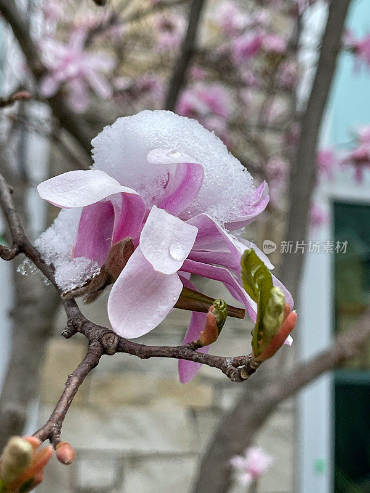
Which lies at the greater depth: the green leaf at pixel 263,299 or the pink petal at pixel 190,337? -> The pink petal
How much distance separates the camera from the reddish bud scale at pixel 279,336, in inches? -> 10.3 inches
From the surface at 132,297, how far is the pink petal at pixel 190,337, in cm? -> 5.8 centimetres
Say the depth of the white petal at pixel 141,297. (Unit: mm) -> 275 millimetres
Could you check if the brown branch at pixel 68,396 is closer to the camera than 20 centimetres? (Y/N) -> N
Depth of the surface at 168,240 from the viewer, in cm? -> 27.4 centimetres
